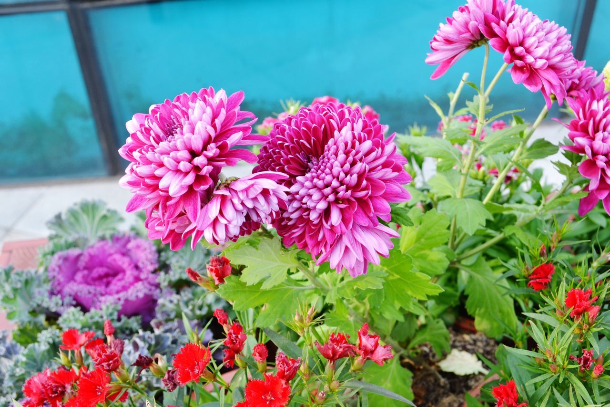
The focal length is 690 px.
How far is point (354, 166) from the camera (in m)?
0.39
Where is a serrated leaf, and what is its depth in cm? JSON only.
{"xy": [261, 297], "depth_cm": 48.2}
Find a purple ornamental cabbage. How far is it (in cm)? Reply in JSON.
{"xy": [109, 275], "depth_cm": 79.9}
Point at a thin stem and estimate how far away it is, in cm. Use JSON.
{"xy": [472, 148], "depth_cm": 54.9}
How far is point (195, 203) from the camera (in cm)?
37.5
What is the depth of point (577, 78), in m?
0.48
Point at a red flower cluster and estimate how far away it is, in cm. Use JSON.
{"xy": [50, 387], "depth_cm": 46.2}
